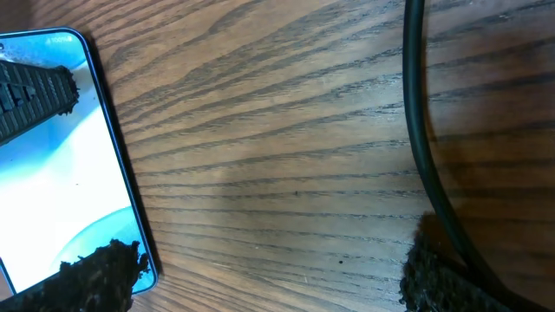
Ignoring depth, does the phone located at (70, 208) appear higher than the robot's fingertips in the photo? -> yes
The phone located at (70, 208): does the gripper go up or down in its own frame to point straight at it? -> down
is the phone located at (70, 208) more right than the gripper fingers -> no
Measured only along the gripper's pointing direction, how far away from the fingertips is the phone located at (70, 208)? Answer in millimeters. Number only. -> 69
